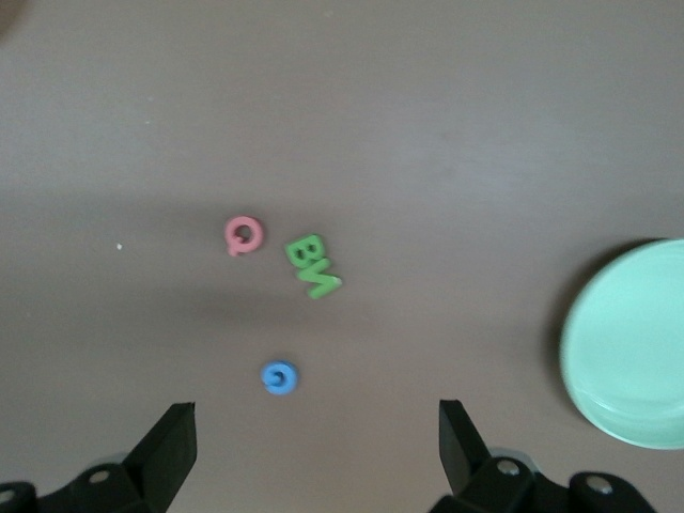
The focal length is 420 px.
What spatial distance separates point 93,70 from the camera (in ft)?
1.175

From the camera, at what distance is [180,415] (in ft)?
0.443

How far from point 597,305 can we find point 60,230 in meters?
0.506

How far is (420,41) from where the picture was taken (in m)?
0.352

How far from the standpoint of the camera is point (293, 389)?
40.5cm

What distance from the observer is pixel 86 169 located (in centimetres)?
37.2

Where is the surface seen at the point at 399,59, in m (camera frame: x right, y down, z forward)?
(0.047, -0.171, 0.354)

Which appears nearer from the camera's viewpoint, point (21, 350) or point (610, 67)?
point (610, 67)

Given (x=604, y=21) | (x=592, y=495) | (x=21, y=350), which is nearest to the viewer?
(x=592, y=495)

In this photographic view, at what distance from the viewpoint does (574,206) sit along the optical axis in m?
0.374

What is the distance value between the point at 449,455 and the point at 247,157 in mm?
307

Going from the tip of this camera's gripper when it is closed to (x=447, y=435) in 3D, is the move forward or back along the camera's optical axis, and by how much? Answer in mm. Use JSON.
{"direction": "back", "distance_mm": 29}

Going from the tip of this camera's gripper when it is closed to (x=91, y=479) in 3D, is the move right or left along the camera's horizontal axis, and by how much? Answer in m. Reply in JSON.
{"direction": "left", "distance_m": 0.052}

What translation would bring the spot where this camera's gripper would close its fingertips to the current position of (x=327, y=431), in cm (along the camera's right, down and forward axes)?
(-0.6, 11.4, 24.9)

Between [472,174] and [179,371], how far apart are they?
336 mm

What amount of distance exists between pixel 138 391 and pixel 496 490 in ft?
1.320

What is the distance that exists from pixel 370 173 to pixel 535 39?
181 millimetres

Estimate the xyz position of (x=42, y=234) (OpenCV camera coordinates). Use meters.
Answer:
(-0.283, -0.022, 0.383)

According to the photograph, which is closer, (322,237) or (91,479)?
(91,479)

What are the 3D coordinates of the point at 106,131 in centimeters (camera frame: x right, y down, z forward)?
(-21.3, -11.3, 36.7)

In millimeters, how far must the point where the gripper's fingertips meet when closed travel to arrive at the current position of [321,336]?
233

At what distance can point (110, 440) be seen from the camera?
418 millimetres

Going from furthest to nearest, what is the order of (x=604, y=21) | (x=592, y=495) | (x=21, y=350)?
(x=21, y=350) > (x=604, y=21) > (x=592, y=495)

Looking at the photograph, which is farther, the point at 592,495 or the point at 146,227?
the point at 146,227

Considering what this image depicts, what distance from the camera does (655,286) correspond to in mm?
380

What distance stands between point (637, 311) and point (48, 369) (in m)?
0.571

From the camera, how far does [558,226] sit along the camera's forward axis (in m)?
0.377
